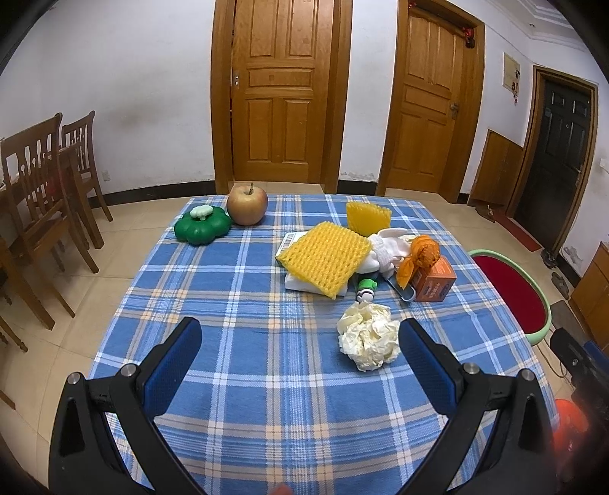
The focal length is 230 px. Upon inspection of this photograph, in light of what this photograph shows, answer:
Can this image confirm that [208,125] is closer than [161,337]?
No

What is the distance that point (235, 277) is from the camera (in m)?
0.287

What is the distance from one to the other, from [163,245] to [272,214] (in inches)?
7.91

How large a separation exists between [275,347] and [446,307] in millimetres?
219

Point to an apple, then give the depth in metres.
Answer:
[247, 204], 0.357 metres

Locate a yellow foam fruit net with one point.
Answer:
(326, 257)

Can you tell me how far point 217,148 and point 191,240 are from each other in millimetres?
1538

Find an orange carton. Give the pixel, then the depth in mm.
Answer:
(437, 284), 246 mm

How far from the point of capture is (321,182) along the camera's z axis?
1.971 metres

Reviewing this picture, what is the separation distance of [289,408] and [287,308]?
113 millimetres

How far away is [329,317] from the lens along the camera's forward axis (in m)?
0.245

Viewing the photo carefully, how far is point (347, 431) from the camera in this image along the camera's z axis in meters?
0.146

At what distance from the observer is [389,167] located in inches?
70.56

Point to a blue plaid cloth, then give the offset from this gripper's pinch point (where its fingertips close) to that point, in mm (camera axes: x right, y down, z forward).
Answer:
[236, 289], offset (-78, 11, 139)

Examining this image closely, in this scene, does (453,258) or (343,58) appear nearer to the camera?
(453,258)

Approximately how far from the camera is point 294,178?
6.594 ft

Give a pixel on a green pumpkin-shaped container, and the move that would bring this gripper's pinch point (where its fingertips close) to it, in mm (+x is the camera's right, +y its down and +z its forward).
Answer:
(203, 229), offset (-149, -68, 200)

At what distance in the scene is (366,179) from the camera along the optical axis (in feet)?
6.074

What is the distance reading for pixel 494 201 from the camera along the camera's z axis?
202.9cm

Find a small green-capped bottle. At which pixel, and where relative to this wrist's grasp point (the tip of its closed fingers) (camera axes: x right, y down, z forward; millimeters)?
[366,288], offset (74, 7, 127)

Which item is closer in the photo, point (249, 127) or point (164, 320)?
point (164, 320)

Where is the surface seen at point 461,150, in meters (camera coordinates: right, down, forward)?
(1.567, -0.988, 1.748)

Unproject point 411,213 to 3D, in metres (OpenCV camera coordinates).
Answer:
(0.240, -0.085, 0.471)
